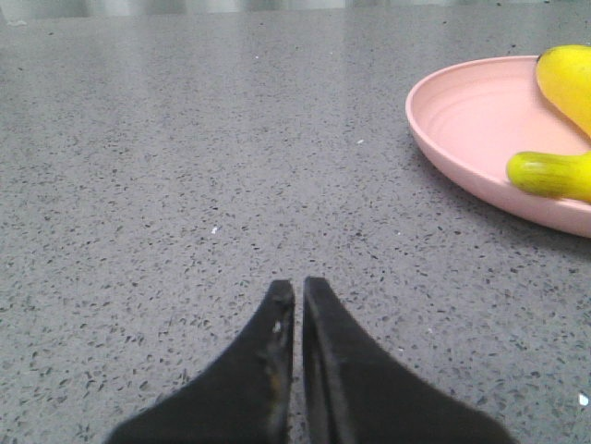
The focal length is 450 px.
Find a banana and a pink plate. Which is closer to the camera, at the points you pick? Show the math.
Banana: at (554, 170), depth ≈ 18.1 cm
Pink plate: at (462, 121), depth ≈ 29.5 cm
Comparison: 18.1 < 29.5
Answer: banana
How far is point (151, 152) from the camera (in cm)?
28.4
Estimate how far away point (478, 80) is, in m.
0.320
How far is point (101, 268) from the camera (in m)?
0.197
